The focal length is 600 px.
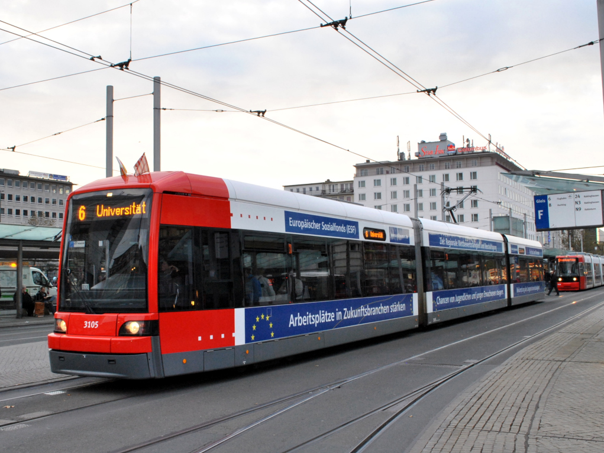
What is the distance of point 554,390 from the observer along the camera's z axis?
819cm

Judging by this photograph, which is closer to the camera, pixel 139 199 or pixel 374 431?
pixel 374 431

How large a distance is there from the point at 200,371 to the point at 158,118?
837 cm

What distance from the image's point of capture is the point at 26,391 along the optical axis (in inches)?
343

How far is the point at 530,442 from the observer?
18.5ft

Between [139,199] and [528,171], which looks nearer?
[139,199]

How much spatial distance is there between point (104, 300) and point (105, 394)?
1333 millimetres

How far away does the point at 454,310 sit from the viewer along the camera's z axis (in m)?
19.5

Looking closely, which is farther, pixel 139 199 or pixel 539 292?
pixel 539 292

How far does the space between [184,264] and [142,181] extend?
1364 mm

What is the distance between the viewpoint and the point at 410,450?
5434mm

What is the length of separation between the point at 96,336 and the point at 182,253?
1662 millimetres

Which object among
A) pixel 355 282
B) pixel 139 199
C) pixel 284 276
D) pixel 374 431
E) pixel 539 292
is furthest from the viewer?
pixel 539 292

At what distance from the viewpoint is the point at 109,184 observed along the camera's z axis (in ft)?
29.7

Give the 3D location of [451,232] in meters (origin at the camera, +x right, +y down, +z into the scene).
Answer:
(4.94, 0.19, 20.22)

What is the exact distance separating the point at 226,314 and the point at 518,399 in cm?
432

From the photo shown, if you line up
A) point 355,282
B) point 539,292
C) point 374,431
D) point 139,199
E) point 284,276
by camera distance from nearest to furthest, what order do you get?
1. point 374,431
2. point 139,199
3. point 284,276
4. point 355,282
5. point 539,292

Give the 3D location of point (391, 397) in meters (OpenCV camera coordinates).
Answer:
(1.21, 2.32, 8.19)

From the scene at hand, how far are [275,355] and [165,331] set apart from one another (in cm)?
273

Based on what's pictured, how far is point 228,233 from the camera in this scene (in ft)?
31.7

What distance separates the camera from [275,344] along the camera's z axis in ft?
34.4

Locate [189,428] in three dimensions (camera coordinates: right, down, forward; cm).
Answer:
(-121, 218, 645)

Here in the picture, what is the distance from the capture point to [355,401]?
7959 millimetres
